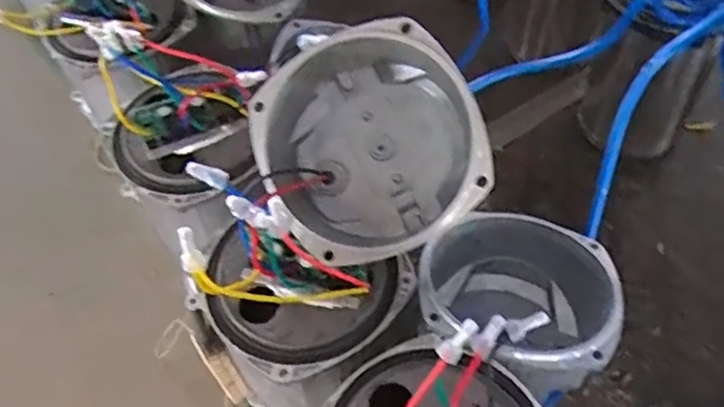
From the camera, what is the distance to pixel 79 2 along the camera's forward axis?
1.891ft

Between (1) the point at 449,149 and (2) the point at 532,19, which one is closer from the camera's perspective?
(1) the point at 449,149

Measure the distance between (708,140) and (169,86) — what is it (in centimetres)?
63.1

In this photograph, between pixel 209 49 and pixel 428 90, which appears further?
pixel 209 49

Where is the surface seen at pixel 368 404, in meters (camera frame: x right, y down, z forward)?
(0.004, 0.119, 0.374)

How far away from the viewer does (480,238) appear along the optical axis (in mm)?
492

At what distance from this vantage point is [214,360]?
82.1 centimetres

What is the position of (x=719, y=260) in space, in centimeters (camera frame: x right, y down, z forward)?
(38.5, 6.2, 68.6)

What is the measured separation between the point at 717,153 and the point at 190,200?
622 millimetres

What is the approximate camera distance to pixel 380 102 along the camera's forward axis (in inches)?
17.44

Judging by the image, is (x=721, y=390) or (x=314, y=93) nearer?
(x=314, y=93)

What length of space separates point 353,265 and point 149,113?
21.3cm

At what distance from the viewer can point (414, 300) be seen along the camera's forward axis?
0.413 m

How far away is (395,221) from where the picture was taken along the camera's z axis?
1.433ft

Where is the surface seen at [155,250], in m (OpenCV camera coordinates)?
(-0.515, 0.116, 1.579)

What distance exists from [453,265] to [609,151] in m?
0.145

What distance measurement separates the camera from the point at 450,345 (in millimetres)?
319

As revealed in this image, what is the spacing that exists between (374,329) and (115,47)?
11.30 inches

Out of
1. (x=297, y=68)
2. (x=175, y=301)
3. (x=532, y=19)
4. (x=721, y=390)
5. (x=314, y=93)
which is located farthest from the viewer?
(x=175, y=301)

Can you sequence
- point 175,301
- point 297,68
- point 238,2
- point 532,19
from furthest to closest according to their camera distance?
1. point 175,301
2. point 532,19
3. point 238,2
4. point 297,68

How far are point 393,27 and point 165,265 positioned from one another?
137.0cm

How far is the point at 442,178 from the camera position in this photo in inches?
17.01

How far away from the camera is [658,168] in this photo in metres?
0.742
